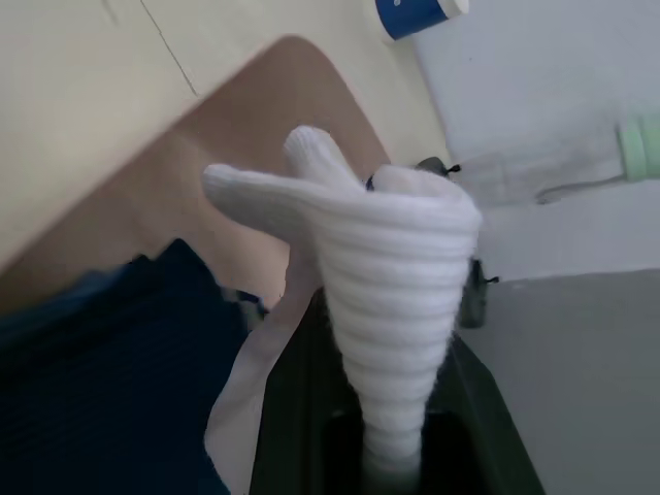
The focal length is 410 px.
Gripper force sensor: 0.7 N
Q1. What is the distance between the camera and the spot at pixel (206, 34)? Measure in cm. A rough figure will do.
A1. 24 centimetres

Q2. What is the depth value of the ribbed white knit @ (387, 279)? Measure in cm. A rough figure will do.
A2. 5 centimetres

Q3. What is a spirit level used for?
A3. A spirit level is used to check whether a surface is perfectly horizontal or vertical.

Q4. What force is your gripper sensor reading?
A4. My gripper force sensor reads 0.7 N.

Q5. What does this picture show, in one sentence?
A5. It shows a white knitted item that looks like a glove in front of my dark gripper, with dark blue fabric and brown, cream and grey surfaces around it.

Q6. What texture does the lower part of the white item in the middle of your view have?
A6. Ribbed, with raised bands across it

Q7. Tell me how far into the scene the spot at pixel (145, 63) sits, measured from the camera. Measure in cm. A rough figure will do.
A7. 21 centimetres

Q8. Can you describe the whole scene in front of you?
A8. A white knitted item with finger-like ends is in the middle of my view, in front of dark gripper parts. Dark blue fabric lies at the lower left, near a brown surface with a rounded corner and a cream surface. A blue and white object is at the top, and a clear container with a pale green end is on the right.

